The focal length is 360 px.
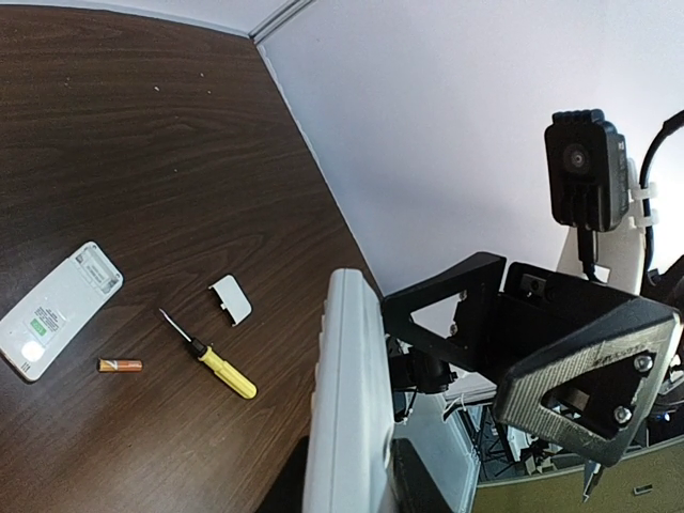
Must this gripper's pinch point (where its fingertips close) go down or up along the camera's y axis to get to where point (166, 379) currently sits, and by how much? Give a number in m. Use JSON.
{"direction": "down", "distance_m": 0.060}

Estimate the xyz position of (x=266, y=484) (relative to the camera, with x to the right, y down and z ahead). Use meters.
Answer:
(-0.100, 0.255, 0.362)

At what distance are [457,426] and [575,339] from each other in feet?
2.939

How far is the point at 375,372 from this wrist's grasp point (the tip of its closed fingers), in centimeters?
2.5

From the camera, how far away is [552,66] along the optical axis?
1.724 feet

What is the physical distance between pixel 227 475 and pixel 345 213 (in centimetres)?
58.0

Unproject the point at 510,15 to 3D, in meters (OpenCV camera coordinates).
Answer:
(0.298, -0.475, 0.519)

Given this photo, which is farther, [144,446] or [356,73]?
[356,73]

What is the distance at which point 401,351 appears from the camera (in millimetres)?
712

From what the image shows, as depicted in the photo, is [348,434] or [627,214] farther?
[627,214]

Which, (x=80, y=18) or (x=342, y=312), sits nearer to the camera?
(x=342, y=312)

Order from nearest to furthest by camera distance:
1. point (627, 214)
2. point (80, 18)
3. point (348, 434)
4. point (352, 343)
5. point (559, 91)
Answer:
point (348, 434) → point (352, 343) → point (627, 214) → point (80, 18) → point (559, 91)

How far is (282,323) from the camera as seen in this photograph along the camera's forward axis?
0.487 metres

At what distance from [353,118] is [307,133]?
0.370ft

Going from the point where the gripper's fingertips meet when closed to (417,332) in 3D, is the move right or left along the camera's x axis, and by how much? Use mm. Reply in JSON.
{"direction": "right", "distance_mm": 29}

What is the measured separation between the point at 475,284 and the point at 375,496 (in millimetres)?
130

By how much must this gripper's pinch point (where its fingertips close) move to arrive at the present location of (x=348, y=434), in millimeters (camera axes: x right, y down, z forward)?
(-2, -15, -18)

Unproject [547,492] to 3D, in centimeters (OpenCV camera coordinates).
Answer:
(150.7, 173.1, 211.7)

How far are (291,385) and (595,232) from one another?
41.1 cm

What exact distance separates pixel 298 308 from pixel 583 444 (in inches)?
17.92

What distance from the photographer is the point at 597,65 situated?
0.488 metres

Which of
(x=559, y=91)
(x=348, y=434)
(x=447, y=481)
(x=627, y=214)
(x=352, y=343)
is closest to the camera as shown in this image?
(x=348, y=434)

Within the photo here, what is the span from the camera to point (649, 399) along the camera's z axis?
0.099 m

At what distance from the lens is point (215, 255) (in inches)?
16.80

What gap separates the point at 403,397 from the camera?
68.5 cm

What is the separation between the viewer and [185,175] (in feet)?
1.379

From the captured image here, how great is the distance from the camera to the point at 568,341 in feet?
0.321
